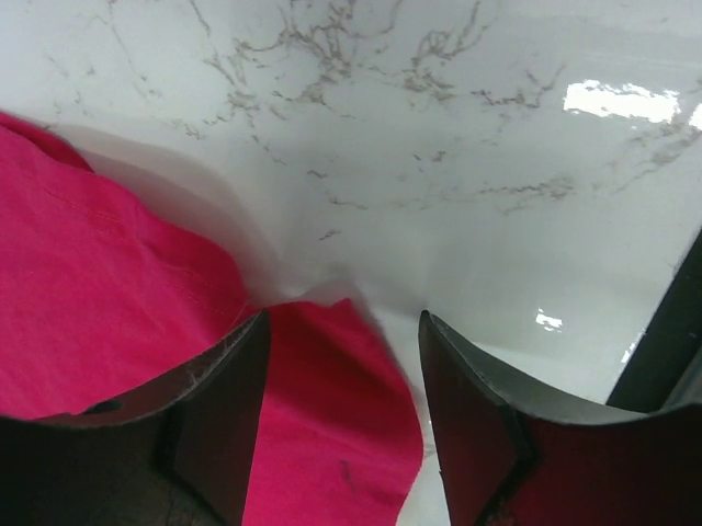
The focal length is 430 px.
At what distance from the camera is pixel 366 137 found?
0.133 metres

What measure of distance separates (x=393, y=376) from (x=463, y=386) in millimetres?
68

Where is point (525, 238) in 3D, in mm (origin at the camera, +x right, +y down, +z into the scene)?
(54, -8, 131)

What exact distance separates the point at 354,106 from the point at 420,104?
2.0 centimetres

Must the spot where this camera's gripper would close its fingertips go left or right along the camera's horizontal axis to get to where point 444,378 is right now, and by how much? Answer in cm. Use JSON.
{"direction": "right", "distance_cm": 2.7}

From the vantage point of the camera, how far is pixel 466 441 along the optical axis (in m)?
0.090

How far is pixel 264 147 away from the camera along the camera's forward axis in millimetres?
145

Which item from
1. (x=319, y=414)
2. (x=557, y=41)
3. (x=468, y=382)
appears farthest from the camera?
(x=319, y=414)

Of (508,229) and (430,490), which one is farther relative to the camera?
(430,490)

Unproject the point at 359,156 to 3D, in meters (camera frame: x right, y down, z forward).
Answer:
(0.003, -0.034, 0.136)

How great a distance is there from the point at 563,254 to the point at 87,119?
0.581 feet

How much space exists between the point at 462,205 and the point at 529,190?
20 mm

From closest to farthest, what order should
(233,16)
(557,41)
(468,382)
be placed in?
(468,382) → (557,41) → (233,16)

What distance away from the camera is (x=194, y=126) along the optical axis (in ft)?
0.492

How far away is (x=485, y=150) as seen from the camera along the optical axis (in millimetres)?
125

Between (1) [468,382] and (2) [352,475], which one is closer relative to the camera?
(1) [468,382]

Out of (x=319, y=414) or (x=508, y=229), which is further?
(x=319, y=414)

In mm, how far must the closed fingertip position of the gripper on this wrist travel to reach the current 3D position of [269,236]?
42

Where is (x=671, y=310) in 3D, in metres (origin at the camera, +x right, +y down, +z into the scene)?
(0.097, 0.014, 0.127)

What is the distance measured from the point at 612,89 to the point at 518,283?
0.197ft

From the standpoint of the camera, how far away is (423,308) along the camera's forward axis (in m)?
0.151

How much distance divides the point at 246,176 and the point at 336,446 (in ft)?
0.382

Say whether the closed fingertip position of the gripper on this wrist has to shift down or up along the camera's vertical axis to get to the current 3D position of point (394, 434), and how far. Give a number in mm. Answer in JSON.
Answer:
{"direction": "down", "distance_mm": 42}

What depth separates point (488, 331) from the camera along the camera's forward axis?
14.7cm

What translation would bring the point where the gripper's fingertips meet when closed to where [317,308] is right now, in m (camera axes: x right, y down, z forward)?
(-0.010, -0.004, 0.012)

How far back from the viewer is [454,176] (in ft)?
0.427

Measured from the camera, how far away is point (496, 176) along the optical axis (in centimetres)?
12.7
